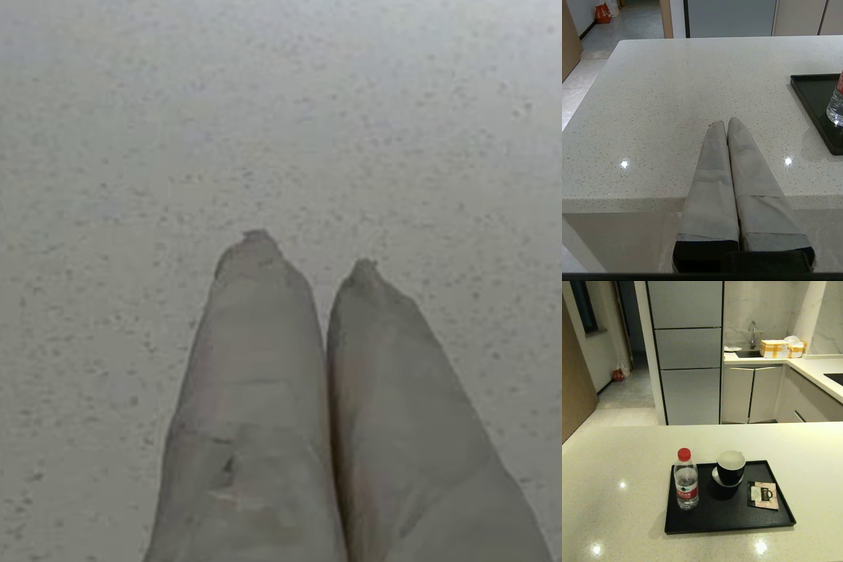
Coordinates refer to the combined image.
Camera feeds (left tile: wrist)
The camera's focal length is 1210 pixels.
1. please estimate depth for the surface at x=118, y=538
[metres] Leave out the unit.
0.362
2. distance the surface at x=118, y=538 and the surface at x=275, y=84
[metres] Leave out the unit.
0.269
3. depth from camera for the surface at x=275, y=84
[metres] Leave out the unit.
0.567
4. How far away does the surface at x=80, y=266 sit from the point where this was shot (metres)? Leave out the unit.
0.463
